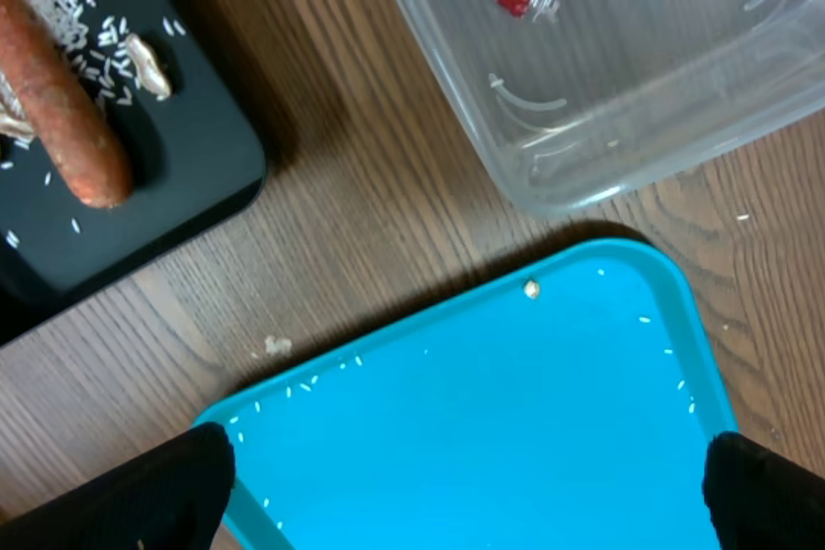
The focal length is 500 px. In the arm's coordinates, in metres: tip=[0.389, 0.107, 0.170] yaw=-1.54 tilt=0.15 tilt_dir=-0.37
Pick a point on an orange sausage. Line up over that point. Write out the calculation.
Orange sausage: at (80, 142)
Spot straight below the gripper: (452, 235)
Offset right in the picture ≈ -0.164 m
Offset up in the picture ≈ 0.048 m
Picture right, in the arm's axes = (cos(yaw), sin(yaw)) = (cos(-1.54), sin(-1.54)) = (0.031, -1.000)
Picture up, in the arm's axes = (-sin(yaw), cos(yaw)) = (1.000, 0.031)
Move = offset right × picture right + offset up × picture up = -0.164 × (0.031, -1.000) + 0.048 × (1.000, 0.031) = (0.043, 0.165) m
Goal = tip + move = (0.389, 0.107) + (0.043, 0.165) = (0.432, 0.272) m
Distance to move = √(0.043² + 0.165²) = 0.171 m
Lined up before moving (within 0.02 m)? 0.171 ≥ 0.02, so no
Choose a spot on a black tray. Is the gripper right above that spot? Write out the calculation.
Black tray: at (188, 138)
Spot straight below the gripper: (452, 235)
Offset right in the picture ≈ -0.128 m
Offset up in the picture ≈ 0.049 m
Picture right, in the arm's axes = (cos(yaw), sin(yaw)) = (cos(-1.54), sin(-1.54)) = (0.031, -1.000)
Picture up, in the arm's axes = (-sin(yaw), cos(yaw)) = (1.000, 0.031)
Move = offset right × picture right + offset up × picture up = -0.128 × (0.031, -1.000) + 0.049 × (1.000, 0.031) = (0.045, 0.130) m
Goal = tip + move = (0.389, 0.107) + (0.045, 0.130) = (0.434, 0.237) m
Distance to move = √(0.045² + 0.130²) = 0.138 m
Lined up (within 0.02 m)? 0.138 ≥ 0.02, so no
